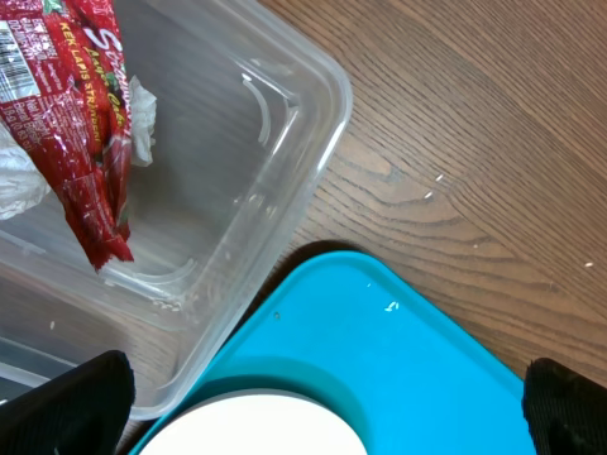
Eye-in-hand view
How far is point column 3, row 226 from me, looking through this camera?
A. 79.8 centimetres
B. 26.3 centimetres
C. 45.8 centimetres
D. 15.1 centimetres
B
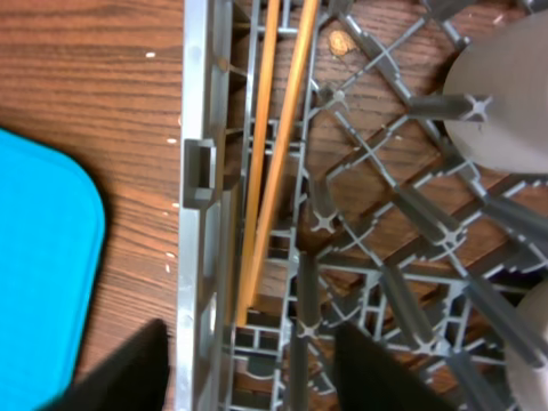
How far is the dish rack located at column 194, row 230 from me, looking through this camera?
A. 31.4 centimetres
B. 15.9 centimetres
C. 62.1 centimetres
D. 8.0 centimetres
B
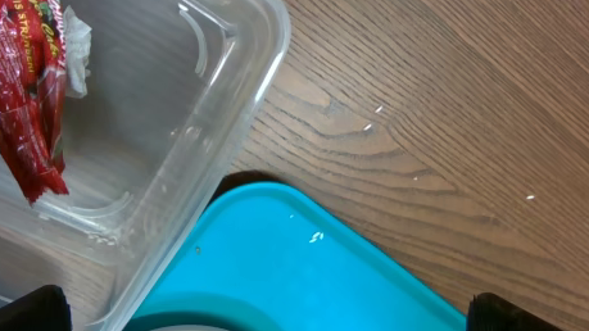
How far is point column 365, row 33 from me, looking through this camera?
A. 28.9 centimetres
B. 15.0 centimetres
A
